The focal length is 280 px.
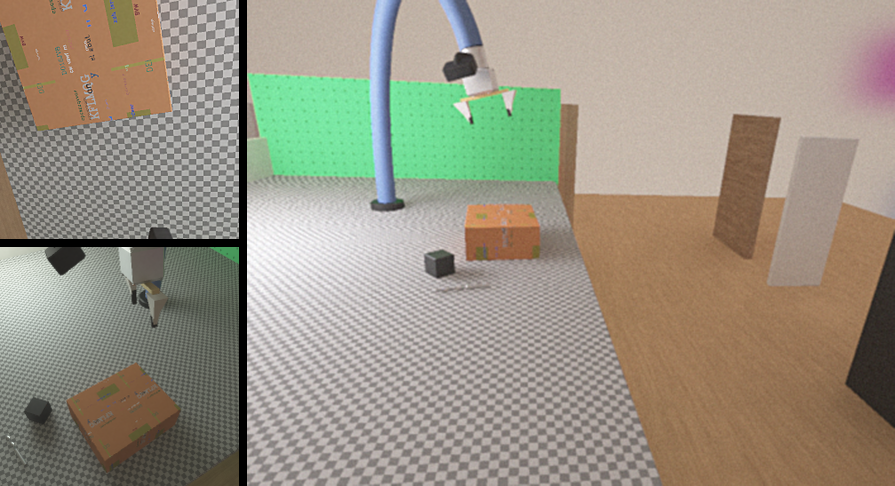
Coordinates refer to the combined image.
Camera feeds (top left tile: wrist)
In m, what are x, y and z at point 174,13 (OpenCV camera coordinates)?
(0.056, -0.113, 0.323)

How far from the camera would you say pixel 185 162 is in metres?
0.40

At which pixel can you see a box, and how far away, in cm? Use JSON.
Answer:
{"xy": [83, 21], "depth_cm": 26.2}

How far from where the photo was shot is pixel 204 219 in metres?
0.44

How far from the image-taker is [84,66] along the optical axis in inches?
11.02

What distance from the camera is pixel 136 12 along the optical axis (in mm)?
257

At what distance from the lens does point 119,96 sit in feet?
0.96

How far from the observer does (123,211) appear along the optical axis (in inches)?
17.62

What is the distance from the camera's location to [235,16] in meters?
0.32

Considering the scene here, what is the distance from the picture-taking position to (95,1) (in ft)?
0.83

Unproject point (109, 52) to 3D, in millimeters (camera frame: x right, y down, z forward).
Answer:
(-11, -64, 273)
